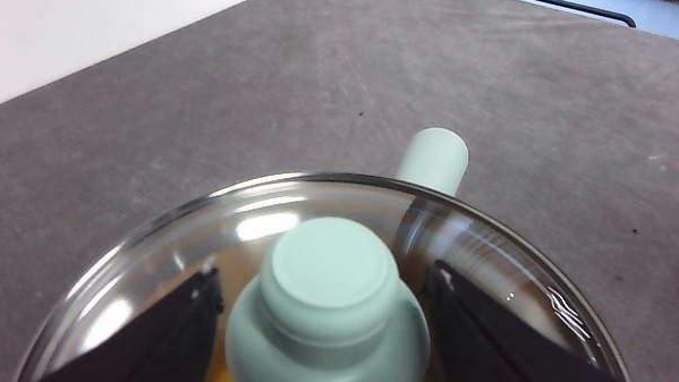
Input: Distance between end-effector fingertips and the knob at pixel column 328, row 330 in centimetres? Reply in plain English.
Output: From the fingertips, the distance to the knob at pixel column 328, row 330 comes to 3.2 centimeters.
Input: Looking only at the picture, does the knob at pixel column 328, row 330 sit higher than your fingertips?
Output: No.
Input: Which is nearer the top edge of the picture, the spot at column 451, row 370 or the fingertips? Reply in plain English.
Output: The fingertips are closer to the top edge than the spot at column 451, row 370.
